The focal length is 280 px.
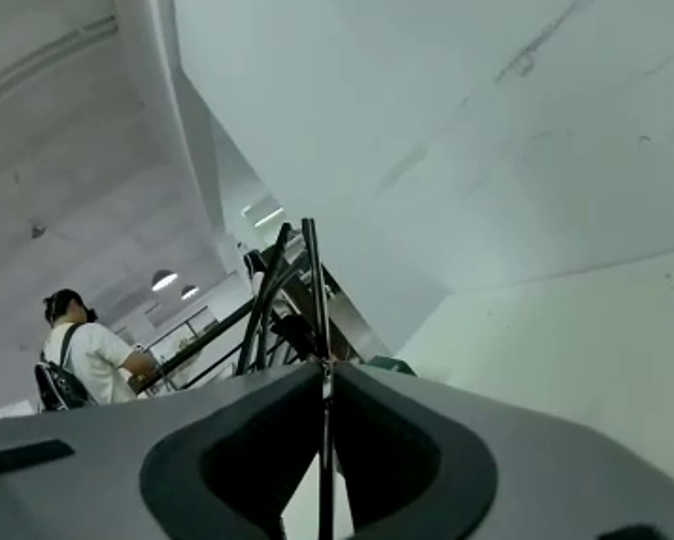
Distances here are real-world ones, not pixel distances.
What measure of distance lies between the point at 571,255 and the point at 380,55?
0.420m

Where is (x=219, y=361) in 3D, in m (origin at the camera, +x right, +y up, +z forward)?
(-0.901, -0.732, 2.118)

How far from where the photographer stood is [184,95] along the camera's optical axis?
128.2 centimetres

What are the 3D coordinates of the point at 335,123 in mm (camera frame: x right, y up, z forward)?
(-3, 317, 566)

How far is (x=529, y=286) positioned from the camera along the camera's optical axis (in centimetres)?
42.7

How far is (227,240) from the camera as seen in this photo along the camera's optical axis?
15.234ft

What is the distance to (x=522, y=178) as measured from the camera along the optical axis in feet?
1.115

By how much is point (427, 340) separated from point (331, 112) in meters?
0.507

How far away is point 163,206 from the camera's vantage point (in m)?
4.758

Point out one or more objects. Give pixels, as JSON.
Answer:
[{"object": "glasses", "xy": [314, 276]}]

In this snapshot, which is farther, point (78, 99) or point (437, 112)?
point (78, 99)

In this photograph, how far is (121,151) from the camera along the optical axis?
3.040 m

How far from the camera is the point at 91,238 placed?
4.022 metres

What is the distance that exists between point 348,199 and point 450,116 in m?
0.389

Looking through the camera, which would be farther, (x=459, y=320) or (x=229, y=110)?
(x=229, y=110)

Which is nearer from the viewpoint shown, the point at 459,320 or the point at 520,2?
the point at 520,2

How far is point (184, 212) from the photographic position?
520.2 centimetres

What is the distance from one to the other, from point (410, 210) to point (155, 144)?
4.273 metres
